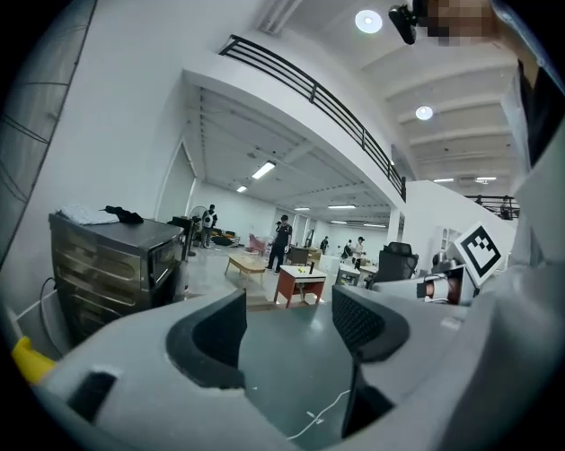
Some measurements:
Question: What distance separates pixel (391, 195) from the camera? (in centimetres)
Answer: ~293.5 centimetres

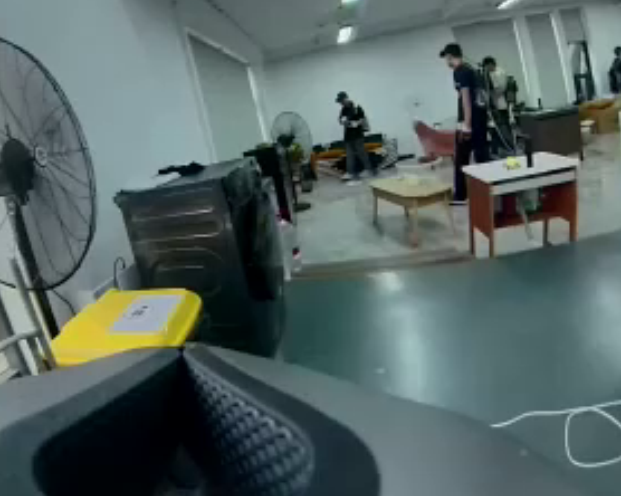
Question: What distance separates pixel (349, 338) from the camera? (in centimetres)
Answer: ~161.1 centimetres

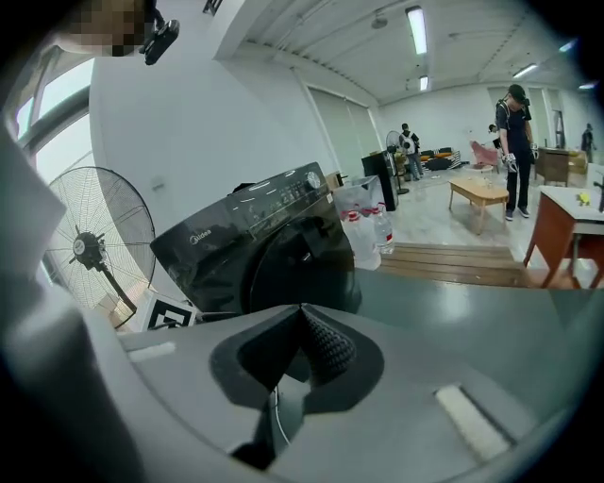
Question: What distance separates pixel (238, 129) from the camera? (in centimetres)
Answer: ~100.4 centimetres

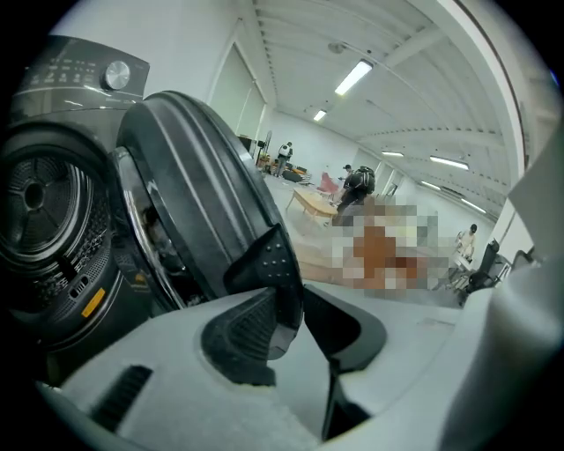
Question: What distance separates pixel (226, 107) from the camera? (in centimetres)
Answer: ~183.8 centimetres

